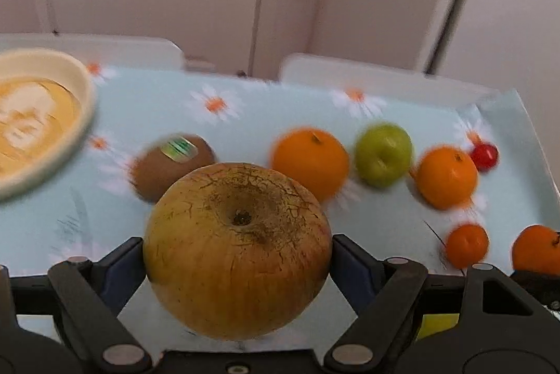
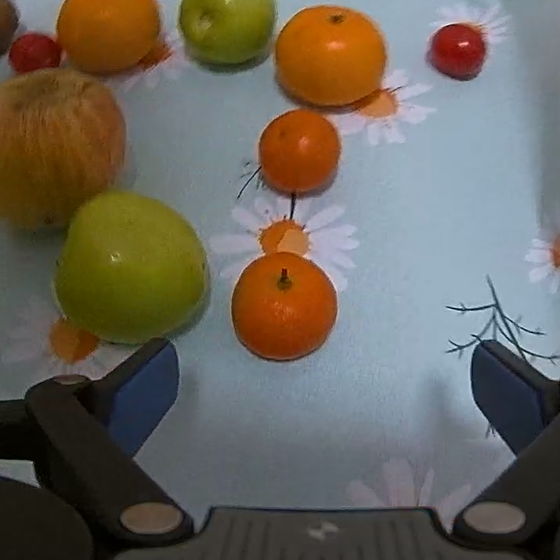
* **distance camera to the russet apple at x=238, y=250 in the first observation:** 11.8 cm
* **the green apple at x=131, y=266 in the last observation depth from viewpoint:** 18.7 cm
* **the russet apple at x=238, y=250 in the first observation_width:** 6.5 cm
